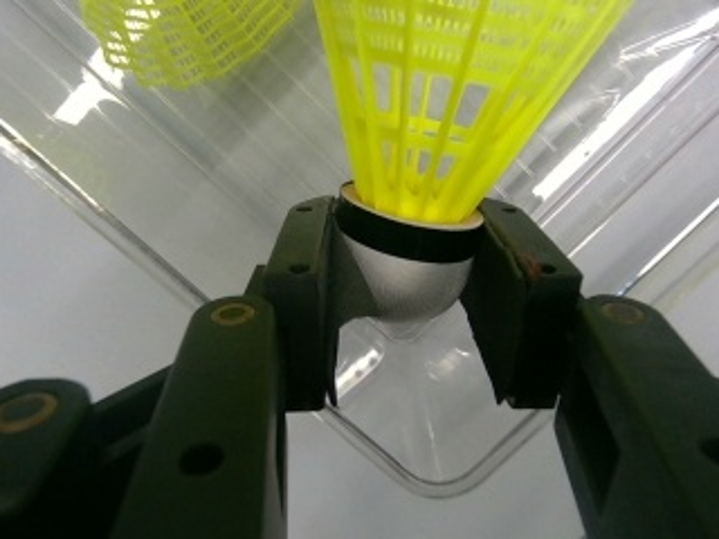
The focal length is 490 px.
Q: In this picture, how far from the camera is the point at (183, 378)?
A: 6.3 centimeters
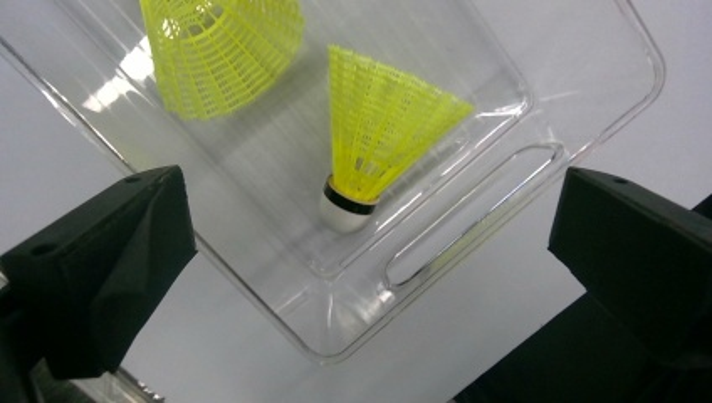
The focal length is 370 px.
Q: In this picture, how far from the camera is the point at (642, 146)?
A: 20.8 centimeters
